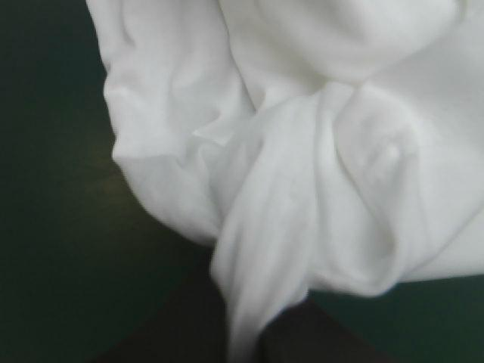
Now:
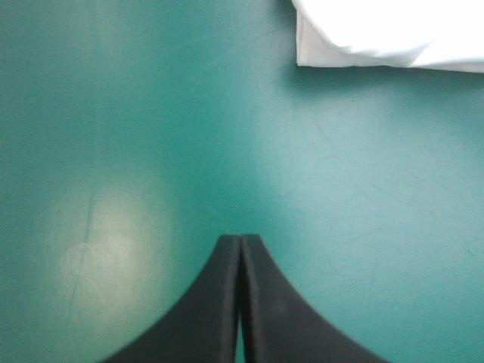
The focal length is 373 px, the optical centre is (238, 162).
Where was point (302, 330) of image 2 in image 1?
on the gripper
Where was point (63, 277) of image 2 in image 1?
out of view
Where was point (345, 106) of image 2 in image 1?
out of view
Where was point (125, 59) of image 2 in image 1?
out of view
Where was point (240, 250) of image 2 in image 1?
on the gripper
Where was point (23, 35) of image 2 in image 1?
out of view
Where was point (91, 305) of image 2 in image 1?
out of view
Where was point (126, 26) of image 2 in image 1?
out of view
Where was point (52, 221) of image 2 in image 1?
out of view
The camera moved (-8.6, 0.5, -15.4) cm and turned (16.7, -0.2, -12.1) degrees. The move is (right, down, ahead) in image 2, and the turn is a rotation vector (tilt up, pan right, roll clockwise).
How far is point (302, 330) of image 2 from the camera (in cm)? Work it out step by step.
Same point in image 1: it moves with the camera, so can't triangulate
Depth by eye ≈ 6.8 cm
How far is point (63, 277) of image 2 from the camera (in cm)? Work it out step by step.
Same point in image 1: out of view, so can't triangulate
Depth by eye ≈ 33.4 cm
